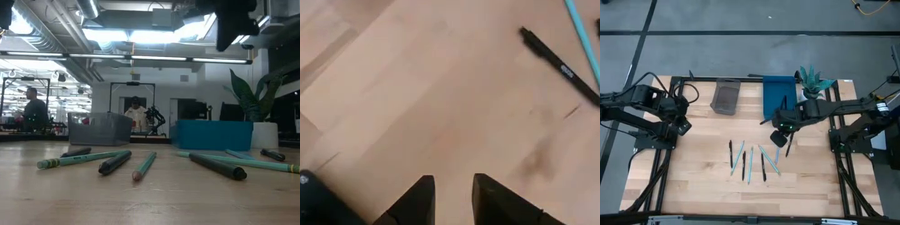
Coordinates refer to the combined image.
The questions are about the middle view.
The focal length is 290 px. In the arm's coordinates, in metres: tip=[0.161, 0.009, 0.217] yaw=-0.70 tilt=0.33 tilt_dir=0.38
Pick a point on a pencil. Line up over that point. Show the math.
Pencil: pixel (591, 56)
Going straight down, the gripper lands at: (397, 141)
Gap right in the picture ≈ 0.229 m
Gap up in the picture ≈ 0.097 m
Picture right, in the arm's axes = (cos(yaw), sin(yaw)) = (cos(-0.70), sin(-0.70)) = (0.765, -0.644)
Picture up, in the arm's axes = (-sin(yaw), cos(yaw)) = (0.644, 0.765)
Move = gap right * picture right + gap up * picture up = 0.229 * (0.765, -0.644) + 0.097 * (0.644, 0.765) = (0.238, -0.073) m
New position = tip + move = (0.161, 0.009) + (0.238, -0.073) = (0.399, -0.064) m
Length of the move = sqrt(0.238^2 + (-0.073)^2) = 0.249 m
Already lined up (within 0.02 m)? 0.249 >= 0.02, so no
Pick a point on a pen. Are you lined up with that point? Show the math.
Pen: pixel (562, 64)
Going straight down, the gripper lands at: (397, 141)
Gap right in the picture ≈ 0.190 m
Gap up in the picture ≈ 0.087 m
Picture right, in the arm's axes = (cos(yaw), sin(yaw)) = (cos(-0.70), sin(-0.70)) = (0.765, -0.644)
Picture up, in the arm's axes = (-sin(yaw), cos(yaw)) = (0.644, 0.765)
Move = gap right * picture right + gap up * picture up = 0.190 * (0.765, -0.644) + 0.087 * (0.644, 0.765) = (0.201, -0.056) m
New position = tip + move = (0.161, 0.009) + (0.201, -0.056) = (0.362, -0.047) m
Length of the move = sqrt(0.201^2 + (-0.056)^2) = 0.209 m
Lined up (within 0.02 m)? 0.209 >= 0.02, so no
